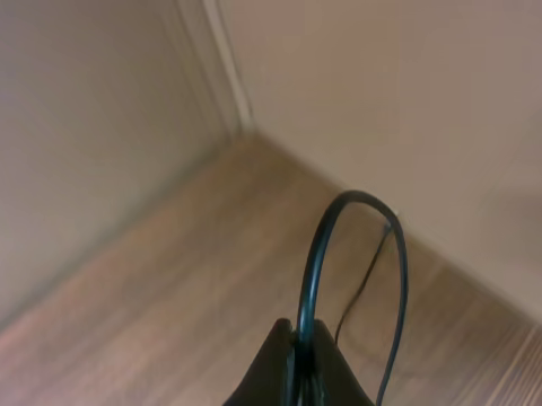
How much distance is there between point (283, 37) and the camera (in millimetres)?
405

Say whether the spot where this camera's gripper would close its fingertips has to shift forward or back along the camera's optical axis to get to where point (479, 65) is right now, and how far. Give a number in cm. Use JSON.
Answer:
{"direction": "forward", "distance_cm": 15.2}

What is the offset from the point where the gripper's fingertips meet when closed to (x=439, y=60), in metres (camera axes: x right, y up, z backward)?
(0.121, 0.144, -0.174)

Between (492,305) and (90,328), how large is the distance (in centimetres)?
50.1

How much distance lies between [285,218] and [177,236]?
0.16 m

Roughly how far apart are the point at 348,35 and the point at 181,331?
38.8 centimetres

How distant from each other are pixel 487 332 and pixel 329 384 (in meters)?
0.42

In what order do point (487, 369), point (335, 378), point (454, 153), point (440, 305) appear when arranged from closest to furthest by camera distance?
point (335, 378) < point (454, 153) < point (487, 369) < point (440, 305)

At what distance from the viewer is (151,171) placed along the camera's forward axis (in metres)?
0.57

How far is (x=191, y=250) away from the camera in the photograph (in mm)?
522

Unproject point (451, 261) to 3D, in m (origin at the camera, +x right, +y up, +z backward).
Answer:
(0.225, -0.073, -0.439)

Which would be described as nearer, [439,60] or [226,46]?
[439,60]

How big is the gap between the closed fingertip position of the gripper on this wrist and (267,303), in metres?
0.38

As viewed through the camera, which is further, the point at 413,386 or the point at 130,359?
the point at 130,359

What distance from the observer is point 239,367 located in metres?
0.43

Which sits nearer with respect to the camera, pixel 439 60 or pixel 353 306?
pixel 439 60

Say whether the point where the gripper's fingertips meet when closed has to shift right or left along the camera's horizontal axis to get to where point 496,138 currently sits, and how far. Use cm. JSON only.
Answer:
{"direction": "right", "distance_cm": 17.2}

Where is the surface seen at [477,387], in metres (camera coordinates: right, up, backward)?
(0.218, -0.196, -0.368)

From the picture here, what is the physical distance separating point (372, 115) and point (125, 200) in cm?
38.3

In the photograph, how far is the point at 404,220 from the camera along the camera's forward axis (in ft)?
1.54

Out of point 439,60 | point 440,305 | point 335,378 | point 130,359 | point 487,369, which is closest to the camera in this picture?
point 335,378

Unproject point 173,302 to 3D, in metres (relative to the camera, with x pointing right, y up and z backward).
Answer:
(-0.126, -0.130, -0.489)

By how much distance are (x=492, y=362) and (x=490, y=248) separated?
0.12 meters

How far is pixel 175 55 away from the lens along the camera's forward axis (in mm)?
485

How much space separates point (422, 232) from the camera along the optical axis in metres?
0.46

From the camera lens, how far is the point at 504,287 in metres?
0.40

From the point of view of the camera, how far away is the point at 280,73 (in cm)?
46.2
